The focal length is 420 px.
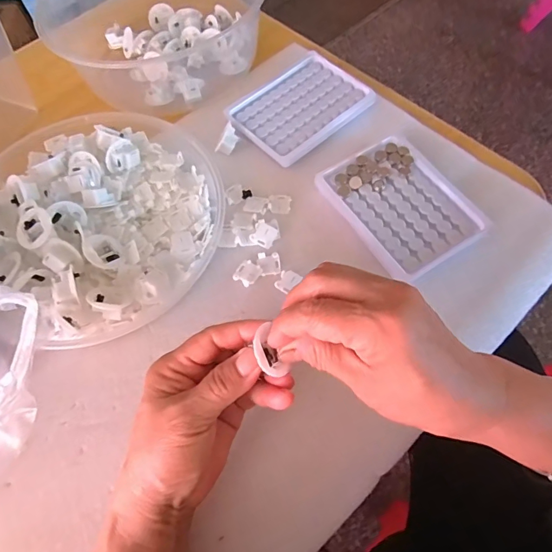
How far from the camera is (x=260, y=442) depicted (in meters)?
0.306

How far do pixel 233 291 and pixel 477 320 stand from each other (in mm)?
200

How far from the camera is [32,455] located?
0.303 metres

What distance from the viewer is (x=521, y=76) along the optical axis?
58.81 inches

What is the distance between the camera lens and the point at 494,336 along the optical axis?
0.331 metres

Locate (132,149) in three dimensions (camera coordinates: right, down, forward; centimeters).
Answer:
(-13.0, -11.5, 37.8)

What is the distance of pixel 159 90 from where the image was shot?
451 millimetres

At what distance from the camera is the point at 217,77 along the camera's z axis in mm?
480

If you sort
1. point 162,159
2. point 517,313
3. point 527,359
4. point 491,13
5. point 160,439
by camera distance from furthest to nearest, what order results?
point 491,13 → point 527,359 → point 162,159 → point 517,313 → point 160,439

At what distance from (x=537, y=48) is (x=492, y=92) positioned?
303 mm

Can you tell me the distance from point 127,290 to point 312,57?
32.6 centimetres

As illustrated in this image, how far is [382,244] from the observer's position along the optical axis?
1.153 feet

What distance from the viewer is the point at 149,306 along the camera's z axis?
0.329 metres

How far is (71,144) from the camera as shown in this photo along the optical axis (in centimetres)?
37.9

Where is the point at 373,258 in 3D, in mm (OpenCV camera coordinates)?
(83, -14, 353)

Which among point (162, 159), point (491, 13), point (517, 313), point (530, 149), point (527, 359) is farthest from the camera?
point (491, 13)

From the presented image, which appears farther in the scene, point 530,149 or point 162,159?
point 530,149

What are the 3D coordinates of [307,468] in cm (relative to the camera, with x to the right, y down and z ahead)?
(2.3, 13.9, 30.1)

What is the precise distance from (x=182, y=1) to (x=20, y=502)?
54.4cm

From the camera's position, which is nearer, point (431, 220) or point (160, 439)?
point (160, 439)

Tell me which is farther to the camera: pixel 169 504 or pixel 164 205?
pixel 164 205

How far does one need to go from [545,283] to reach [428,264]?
0.104 meters

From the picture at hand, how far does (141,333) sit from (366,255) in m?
0.201
